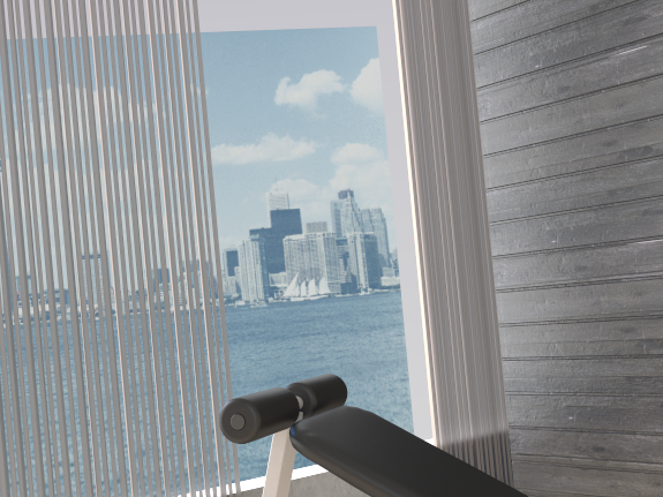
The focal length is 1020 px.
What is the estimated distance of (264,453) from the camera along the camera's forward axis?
32510 millimetres

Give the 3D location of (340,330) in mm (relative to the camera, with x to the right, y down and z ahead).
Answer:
(310, 2645, 33049)

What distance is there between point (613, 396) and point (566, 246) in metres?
0.54

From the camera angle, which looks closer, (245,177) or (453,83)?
(453,83)

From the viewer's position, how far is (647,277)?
322 cm

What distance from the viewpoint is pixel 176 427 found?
11.3 feet

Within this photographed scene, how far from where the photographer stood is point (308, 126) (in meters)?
33.3

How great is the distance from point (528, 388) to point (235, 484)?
1.09 metres

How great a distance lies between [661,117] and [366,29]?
31.3 metres

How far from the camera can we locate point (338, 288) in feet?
109

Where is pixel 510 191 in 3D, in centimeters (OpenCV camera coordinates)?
(65, -21, 368)

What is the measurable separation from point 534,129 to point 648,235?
0.61m

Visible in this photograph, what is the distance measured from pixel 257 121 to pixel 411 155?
2930 centimetres

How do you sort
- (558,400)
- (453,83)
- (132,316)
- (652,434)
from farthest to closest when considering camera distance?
1. (132,316)
2. (453,83)
3. (558,400)
4. (652,434)

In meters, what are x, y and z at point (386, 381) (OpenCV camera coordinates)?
(1.80, 4.31, 33.11)

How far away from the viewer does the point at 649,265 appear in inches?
126

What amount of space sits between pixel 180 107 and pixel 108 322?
78 centimetres

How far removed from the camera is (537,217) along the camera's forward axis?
3.59 metres

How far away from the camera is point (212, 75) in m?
33.1

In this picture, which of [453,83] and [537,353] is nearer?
[537,353]

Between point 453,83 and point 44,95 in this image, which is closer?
point 44,95

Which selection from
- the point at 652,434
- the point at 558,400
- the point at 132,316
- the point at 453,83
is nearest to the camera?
the point at 652,434

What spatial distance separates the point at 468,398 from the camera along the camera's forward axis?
4.29 metres
